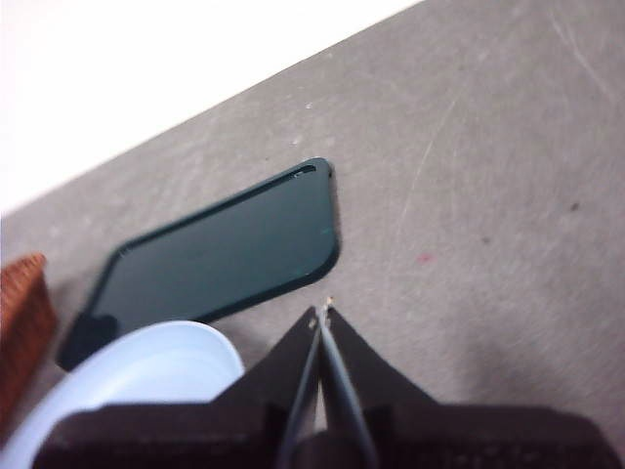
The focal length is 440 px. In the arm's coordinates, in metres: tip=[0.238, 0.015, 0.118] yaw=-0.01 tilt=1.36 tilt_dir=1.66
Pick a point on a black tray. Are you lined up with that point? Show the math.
Black tray: pixel (219, 249)
Spot straight below the gripper: below the picture
Offset right in the picture ≈ -0.139 m
Offset up in the picture ≈ 0.227 m
Picture right, in the arm's axes = (cos(yaw), sin(yaw)) = (cos(-0.01), sin(-0.01)) = (1.000, -0.010)
Picture up, in the arm's axes = (-sin(yaw), cos(yaw)) = (0.010, 1.000)
Move = offset right · picture right + offset up · picture up = -0.139 · (1.000, -0.010) + 0.227 · (0.010, 1.000) = (-0.137, 0.228) m
Goal = tip + move = (0.238, 0.015) + (-0.137, 0.228) = (0.101, 0.243) m
Length of the move = √((-0.137)² + 0.228²) = 0.266 m
Lined up (within 0.02 m)? 0.266 ≥ 0.02, so no
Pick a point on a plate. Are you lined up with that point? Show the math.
Plate: pixel (146, 376)
Spot straight below the gripper: below the picture
Offset right in the picture ≈ -0.178 m
Offset up in the picture ≈ 0.112 m
Picture right, in the arm's axes = (cos(yaw), sin(yaw)) = (cos(-0.01), sin(-0.01)) = (1.000, -0.010)
Picture up, in the arm's axes = (-sin(yaw), cos(yaw)) = (0.010, 1.000)
Move = offset right · picture right + offset up · picture up = -0.178 · (1.000, -0.010) + 0.112 · (0.010, 1.000) = (-0.177, 0.114) m
Goal = tip + move = (0.238, 0.015) + (-0.177, 0.114) = (0.061, 0.129) m
Length of the move = √((-0.177)² + 0.114²) = 0.211 m
Lined up (within 0.02 m)? 0.211 ≥ 0.02, so no
